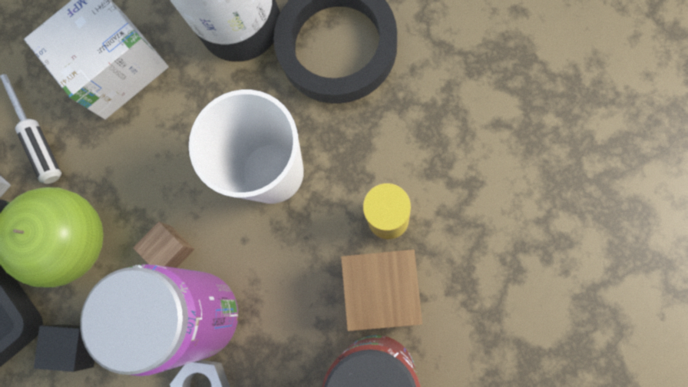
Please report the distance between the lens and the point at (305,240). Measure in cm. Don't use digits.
fifty-two centimetres
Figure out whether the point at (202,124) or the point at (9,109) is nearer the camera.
the point at (202,124)
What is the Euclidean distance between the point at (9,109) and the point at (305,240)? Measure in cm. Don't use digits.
thirty centimetres
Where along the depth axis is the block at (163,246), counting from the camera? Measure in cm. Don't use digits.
fifty centimetres
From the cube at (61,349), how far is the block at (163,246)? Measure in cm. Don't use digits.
eleven centimetres
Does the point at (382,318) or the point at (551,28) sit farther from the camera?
the point at (551,28)
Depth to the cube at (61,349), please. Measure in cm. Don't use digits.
forty-nine centimetres
